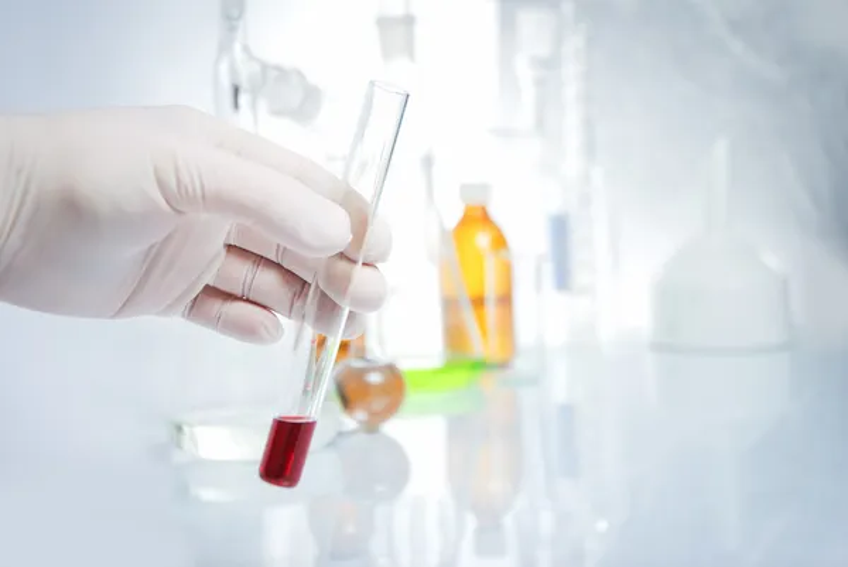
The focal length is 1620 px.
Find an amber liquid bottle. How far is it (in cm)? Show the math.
Position in the image: (479, 283)
Edge pixels: (475, 184), (486, 361)
Size in the image = sqrt((486 - 475)**2 + (361 - 184)**2) = 177 px
True size ~ 12.9 cm
Distance from the camera = focal length * true size / size in the image = 1620 * 12.9 / 177 = 118.1 cm
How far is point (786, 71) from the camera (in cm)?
132.3
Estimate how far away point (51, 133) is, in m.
0.703
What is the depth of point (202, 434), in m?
0.819
